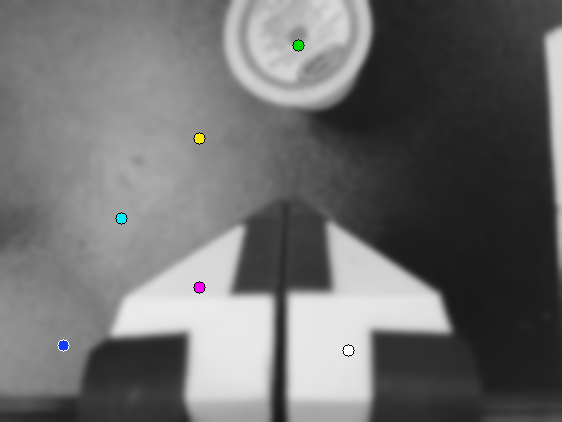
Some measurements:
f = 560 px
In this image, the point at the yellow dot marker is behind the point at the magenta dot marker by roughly 15.7 cm.
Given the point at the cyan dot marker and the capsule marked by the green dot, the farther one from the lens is the point at the cyan dot marker.
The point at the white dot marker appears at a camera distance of 6.4 cm.
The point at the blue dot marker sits 23.8 cm from the camera.
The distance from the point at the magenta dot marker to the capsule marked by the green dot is 14.4 cm.
